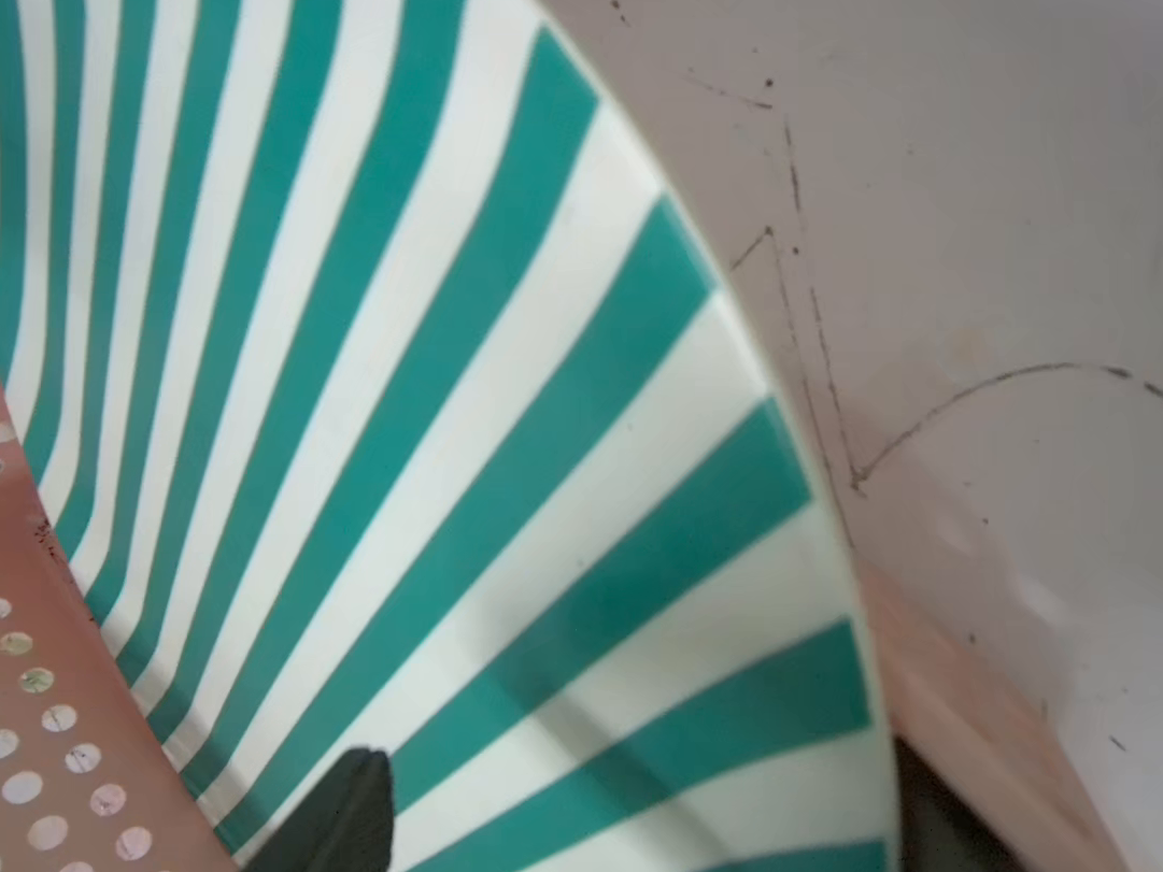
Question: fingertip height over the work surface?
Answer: The drop is 75 mm.

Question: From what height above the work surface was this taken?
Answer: The camera is at 165 mm.

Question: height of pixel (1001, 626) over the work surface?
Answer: Its height is 0 mm.

